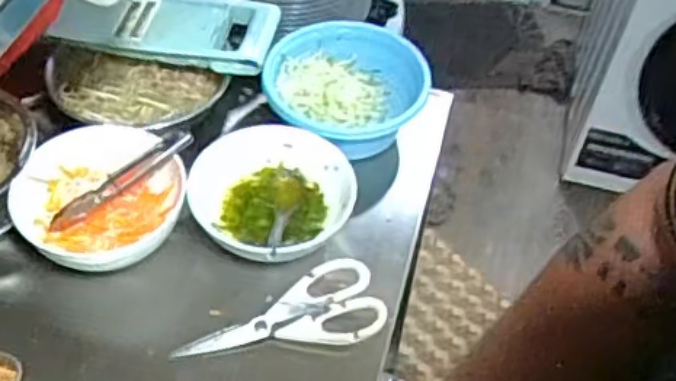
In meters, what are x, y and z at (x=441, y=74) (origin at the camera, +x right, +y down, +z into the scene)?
(0.301, -0.338, 2.382)

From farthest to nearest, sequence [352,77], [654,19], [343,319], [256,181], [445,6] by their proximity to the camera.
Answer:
[445,6], [654,19], [352,77], [256,181], [343,319]

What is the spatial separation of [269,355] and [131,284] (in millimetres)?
189

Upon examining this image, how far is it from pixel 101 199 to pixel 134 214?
39 millimetres

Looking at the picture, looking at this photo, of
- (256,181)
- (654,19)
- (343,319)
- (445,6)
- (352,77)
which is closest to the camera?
(343,319)

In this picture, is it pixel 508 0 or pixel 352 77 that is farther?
pixel 508 0

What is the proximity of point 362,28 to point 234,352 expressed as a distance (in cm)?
45.0

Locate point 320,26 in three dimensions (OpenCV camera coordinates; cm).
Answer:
(-2.2, -20.7, 102.4)

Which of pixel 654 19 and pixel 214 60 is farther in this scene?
pixel 654 19

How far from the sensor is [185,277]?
2.912 ft

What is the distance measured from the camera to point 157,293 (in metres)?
0.887

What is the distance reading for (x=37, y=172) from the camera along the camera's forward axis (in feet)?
2.786

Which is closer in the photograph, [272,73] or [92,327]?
[92,327]

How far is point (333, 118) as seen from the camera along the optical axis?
96.7cm

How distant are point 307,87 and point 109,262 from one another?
33.0 centimetres

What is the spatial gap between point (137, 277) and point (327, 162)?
0.811ft

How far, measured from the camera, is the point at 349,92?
99.7cm

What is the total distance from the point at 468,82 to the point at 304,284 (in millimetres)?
1608

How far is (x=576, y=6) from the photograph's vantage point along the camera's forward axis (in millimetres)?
2507

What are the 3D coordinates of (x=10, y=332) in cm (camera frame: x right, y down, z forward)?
(-35.3, 15.3, 84.8)

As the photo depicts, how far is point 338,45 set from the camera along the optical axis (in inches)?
40.45

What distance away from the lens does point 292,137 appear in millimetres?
903

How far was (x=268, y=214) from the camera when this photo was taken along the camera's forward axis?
884 mm
